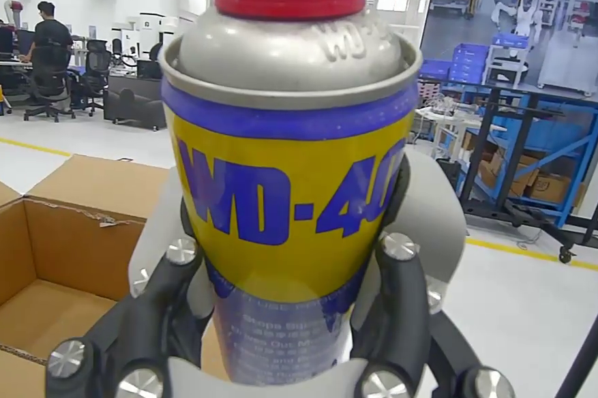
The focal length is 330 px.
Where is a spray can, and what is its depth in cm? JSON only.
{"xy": [290, 89], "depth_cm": 6.3}
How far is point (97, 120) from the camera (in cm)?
436.9
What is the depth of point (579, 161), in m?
2.469
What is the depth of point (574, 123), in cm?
241.9
